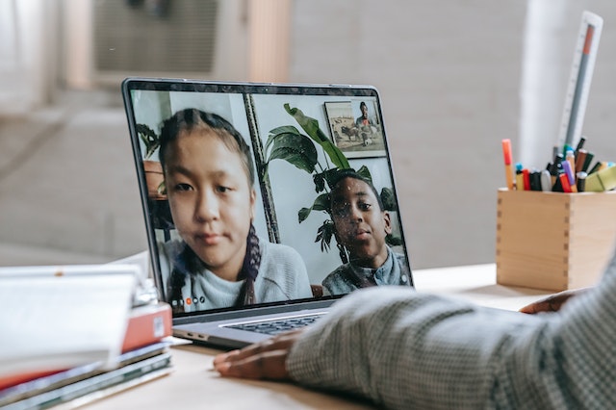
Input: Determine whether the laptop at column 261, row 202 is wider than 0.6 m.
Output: no
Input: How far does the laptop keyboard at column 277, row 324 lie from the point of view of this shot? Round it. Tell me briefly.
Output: Maybe 1.4 m.
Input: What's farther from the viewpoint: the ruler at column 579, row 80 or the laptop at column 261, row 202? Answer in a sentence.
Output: That's the ruler.
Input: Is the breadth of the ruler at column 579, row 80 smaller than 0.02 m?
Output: no
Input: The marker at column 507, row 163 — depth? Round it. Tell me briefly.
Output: 1.8 m, roughly.
